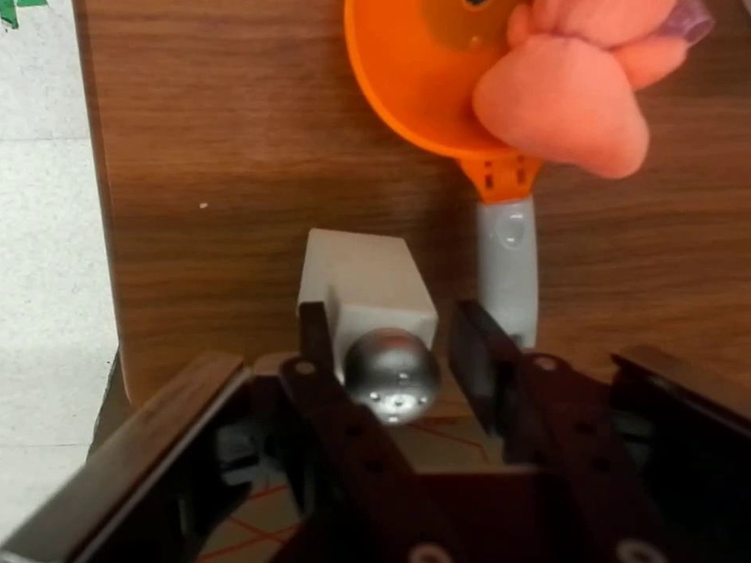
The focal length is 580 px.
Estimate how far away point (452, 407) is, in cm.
24.9
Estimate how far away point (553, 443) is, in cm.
9.4
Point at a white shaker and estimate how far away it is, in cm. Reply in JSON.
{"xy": [369, 270], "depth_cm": 18.0}
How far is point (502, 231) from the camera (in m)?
0.18
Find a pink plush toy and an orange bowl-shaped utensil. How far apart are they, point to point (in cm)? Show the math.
Pink plush toy: pixel (578, 104), depth ≈ 15.3 cm
Orange bowl-shaped utensil: pixel (404, 96), depth ≈ 17.9 cm
Difference across the image ≈ 4.2 cm
Depth difference = 17.9 - 15.3 = 2.6 cm
Total distance = sqrt(difference across the image^2 + depth difference^2) = sqrt(4.2^2 + 2.6^2) = 4.9 cm
